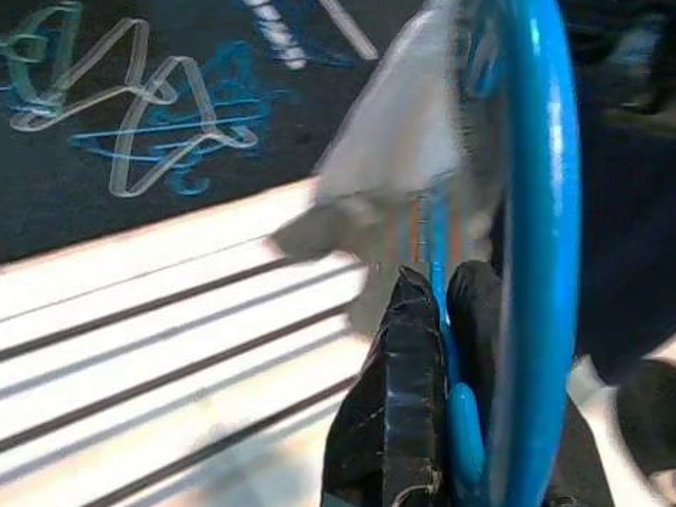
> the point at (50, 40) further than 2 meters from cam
Nope.
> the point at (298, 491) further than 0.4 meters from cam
Yep.
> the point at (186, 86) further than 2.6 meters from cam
Nope.
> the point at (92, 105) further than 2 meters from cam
Nope.
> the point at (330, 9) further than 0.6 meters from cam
Yep.
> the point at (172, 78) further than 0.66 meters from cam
Yep.
